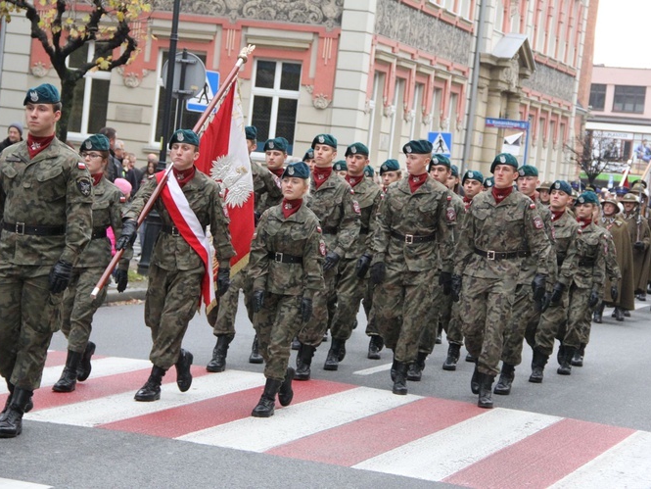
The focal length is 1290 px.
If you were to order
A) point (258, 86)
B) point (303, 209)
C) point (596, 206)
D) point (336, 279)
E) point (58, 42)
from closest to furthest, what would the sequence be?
point (303, 209) → point (336, 279) → point (596, 206) → point (58, 42) → point (258, 86)

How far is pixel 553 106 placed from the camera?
160ft

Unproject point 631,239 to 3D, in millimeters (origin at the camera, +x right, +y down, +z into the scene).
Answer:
(5215, -83, 22036)

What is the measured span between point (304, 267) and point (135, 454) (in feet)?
8.56

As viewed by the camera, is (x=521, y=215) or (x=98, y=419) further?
(x=521, y=215)

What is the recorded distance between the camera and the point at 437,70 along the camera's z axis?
34.0m

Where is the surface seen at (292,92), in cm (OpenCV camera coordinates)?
(-73, -330, 2810)

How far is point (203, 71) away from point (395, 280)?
27.3ft

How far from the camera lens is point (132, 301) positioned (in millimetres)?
16470

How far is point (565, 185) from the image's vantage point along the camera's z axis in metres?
13.3

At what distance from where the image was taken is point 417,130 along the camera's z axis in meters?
33.4

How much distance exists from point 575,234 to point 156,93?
54.3 feet

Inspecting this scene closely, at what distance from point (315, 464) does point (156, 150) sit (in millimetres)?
20918

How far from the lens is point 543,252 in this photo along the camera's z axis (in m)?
11.0

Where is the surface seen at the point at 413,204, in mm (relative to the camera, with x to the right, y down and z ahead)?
(766, -349, 11229)

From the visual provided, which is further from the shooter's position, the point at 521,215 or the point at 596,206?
the point at 596,206

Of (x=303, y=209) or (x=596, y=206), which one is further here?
(x=596, y=206)

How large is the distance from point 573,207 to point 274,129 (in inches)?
491

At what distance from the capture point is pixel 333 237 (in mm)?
12166

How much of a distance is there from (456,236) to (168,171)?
3.05 metres

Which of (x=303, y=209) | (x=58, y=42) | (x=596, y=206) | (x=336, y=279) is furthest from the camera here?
(x=58, y=42)

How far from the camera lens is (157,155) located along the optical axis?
2760 centimetres

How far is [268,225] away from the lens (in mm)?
10003
